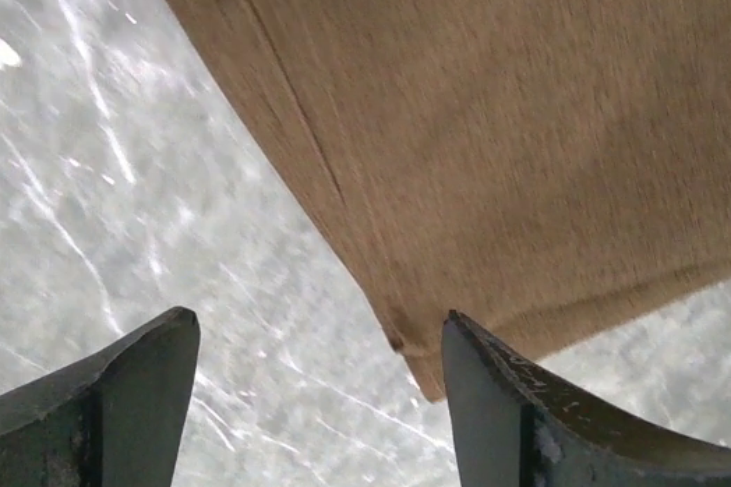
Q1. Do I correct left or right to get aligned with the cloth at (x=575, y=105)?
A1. right

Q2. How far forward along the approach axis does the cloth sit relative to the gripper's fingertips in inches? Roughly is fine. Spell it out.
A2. four inches

